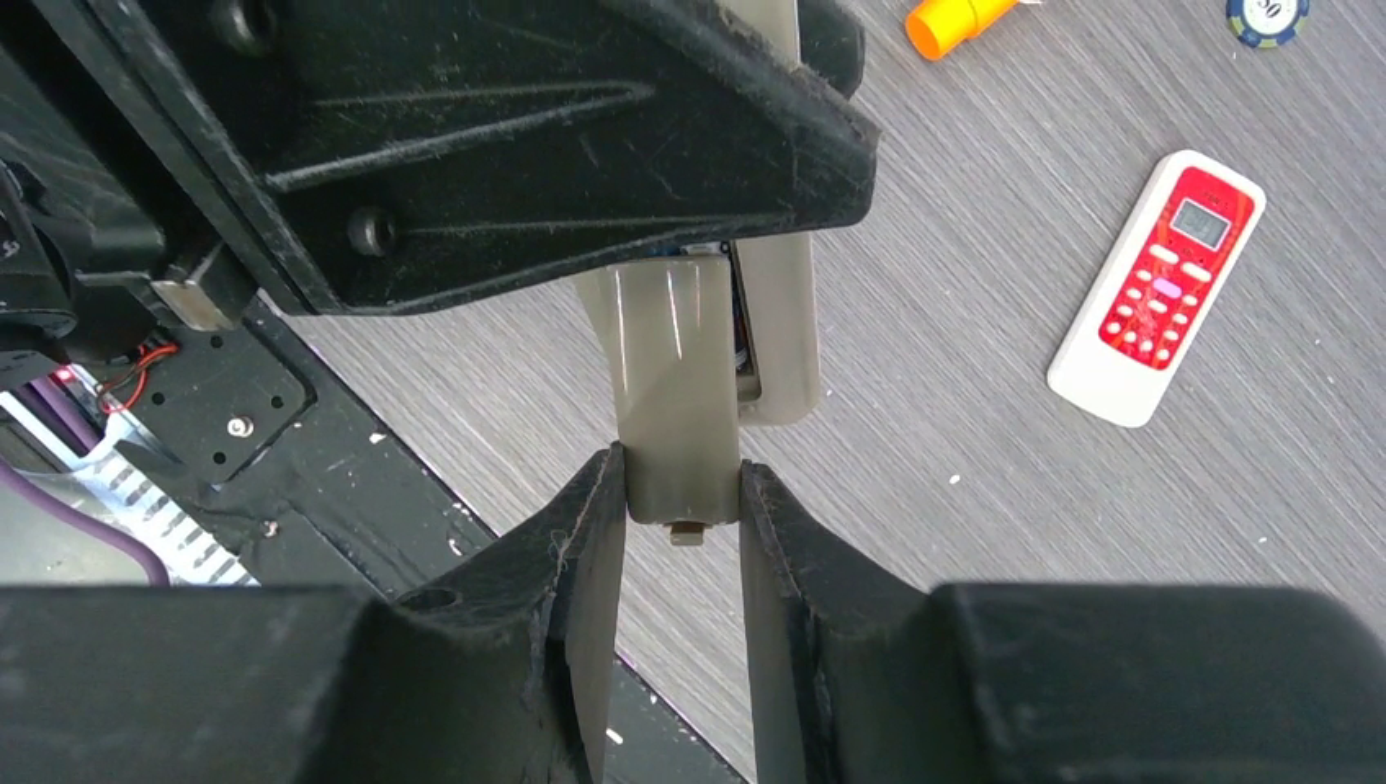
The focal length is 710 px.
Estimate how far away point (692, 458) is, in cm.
14.0
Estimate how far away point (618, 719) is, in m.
0.370
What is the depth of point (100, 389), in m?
0.333
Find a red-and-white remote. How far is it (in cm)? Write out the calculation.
Pixel: (1200, 204)
Edge pixels: (1090, 410), (1222, 166)
Apparent size = √((1222 − 1090)² + (410 − 166)²) = 277 px
Physical size ≈ 13.4 cm
Distance from the camera = focal length × physical size / apparent size = 710 × 13.4 / 277 = 34.3 cm
